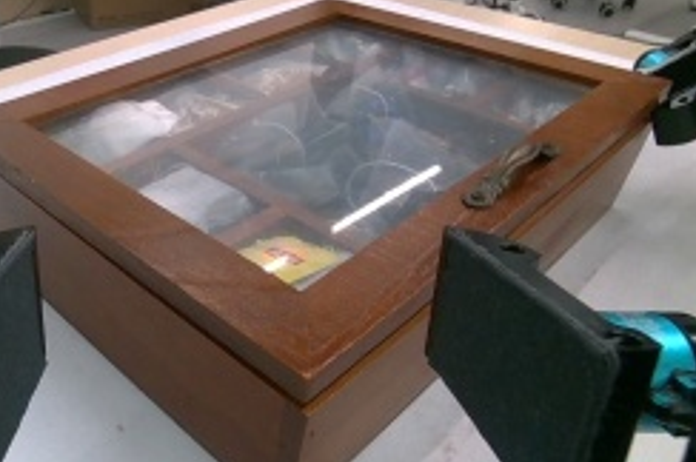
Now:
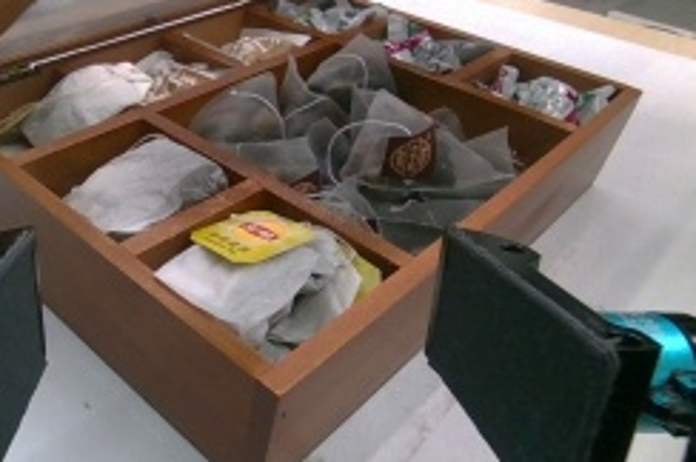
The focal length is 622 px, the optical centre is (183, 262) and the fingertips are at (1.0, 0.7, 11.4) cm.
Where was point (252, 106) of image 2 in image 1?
[274, 136]
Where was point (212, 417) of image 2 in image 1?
[241, 436]
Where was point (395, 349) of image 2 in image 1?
[417, 370]
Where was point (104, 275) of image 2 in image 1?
[133, 299]
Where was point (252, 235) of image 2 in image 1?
[277, 260]
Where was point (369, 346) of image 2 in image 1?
[392, 366]
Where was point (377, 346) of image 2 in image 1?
[400, 366]
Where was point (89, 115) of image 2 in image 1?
[118, 147]
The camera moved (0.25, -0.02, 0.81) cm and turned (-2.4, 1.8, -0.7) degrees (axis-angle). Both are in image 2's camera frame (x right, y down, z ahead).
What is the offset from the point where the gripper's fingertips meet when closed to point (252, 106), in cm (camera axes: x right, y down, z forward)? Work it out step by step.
Match in image 1: (274, 136)
Lens distortion: small
With the camera's turn undone = (274, 136) rotated by (2.4, -1.8, 0.7) degrees = (257, 110)
Parallax in x = 257 - 252 = 5 px, too small to triangulate
Depth by eye ~ 26.0 cm
Right of the camera = (x - centre x) * depth / focal length = (252 - 183) * 26.0 / 622 = 2.9 cm
Down from the camera = (y - centre y) * depth / focal length = (106 - 262) * 26.0 / 622 = -6.5 cm
Offset = (right, down, depth) - fingertips = (2.9, -6.5, 26.0) - (1.0, 0.7, 11.4) = (1.9, -7.2, 14.6) cm
Between the fingers? no
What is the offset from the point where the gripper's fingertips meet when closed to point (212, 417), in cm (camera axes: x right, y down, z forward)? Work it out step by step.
Match in image 1: (241, 436)
Lens distortion: small
With the camera's turn undone = (241, 436) rotated by (2.4, -1.8, 0.7) degrees = (219, 408)
Parallax in y = 408 - 417 = -9 px, too small to triangulate
Depth by eye ~ 17.4 cm
Right of the camera = (x - centre x) * depth / focal length = (212 - 183) * 17.4 / 622 = 0.8 cm
Down from the camera = (y - centre y) * depth / focal length = (417 - 262) * 17.4 / 622 = 4.3 cm
Offset = (right, down, depth) - fingertips = (0.8, 4.3, 17.4) - (1.0, 0.7, 11.4) = (-0.2, 3.6, 6.0) cm
Between the fingers? no
